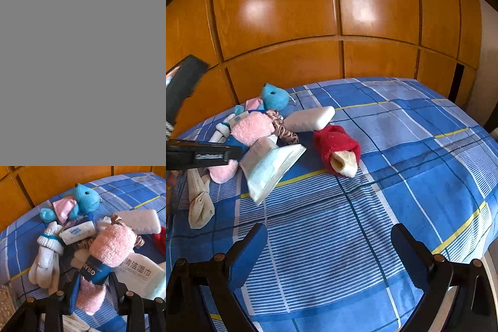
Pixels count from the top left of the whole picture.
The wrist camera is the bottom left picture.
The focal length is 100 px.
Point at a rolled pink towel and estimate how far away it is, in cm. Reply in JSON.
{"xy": [111, 247], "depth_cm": 10.9}
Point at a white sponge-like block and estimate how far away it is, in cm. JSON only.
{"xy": [140, 222], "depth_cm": 17.2}
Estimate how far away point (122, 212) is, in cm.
20.0
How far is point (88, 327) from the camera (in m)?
0.10
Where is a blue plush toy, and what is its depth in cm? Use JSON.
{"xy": [85, 199], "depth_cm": 19.8}
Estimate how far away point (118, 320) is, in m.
0.12
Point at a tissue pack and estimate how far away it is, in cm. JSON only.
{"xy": [77, 234], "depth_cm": 14.9}
